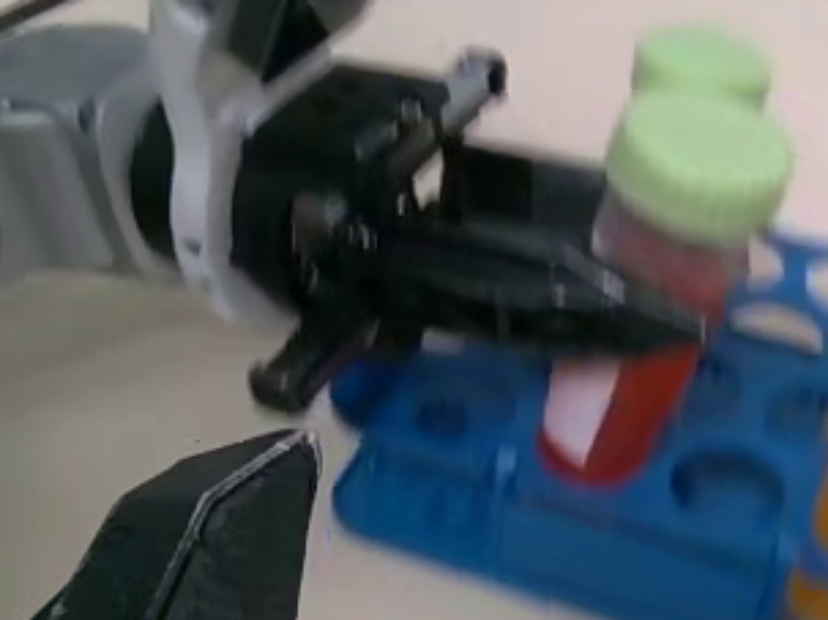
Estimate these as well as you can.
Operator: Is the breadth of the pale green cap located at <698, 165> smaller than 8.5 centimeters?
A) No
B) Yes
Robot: B
